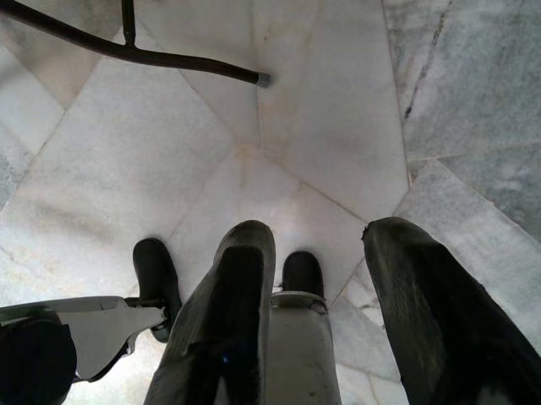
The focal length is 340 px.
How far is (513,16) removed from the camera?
0.61 m

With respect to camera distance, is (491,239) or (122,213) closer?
(491,239)

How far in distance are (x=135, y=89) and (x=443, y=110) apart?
1.906 feet

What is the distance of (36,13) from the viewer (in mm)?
424

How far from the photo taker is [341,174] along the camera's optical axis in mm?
628

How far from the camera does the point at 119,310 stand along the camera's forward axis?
0.46 metres

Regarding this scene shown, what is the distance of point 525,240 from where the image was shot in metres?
0.60

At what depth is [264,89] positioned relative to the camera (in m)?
0.64

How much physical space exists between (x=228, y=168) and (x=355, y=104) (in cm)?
26.3

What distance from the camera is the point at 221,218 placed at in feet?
2.13

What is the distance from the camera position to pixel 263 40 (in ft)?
2.11

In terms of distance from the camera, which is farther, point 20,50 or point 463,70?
point 20,50

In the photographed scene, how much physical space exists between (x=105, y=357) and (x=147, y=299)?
0.17 m

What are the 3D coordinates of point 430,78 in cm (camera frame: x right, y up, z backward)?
(29.1, 21.9, -61.8)

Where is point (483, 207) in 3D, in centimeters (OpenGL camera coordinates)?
(38.2, -1.6, -60.8)

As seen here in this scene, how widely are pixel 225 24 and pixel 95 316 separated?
0.55m

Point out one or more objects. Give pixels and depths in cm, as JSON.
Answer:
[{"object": "black table leg", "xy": [127, 51], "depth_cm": 50.9}]
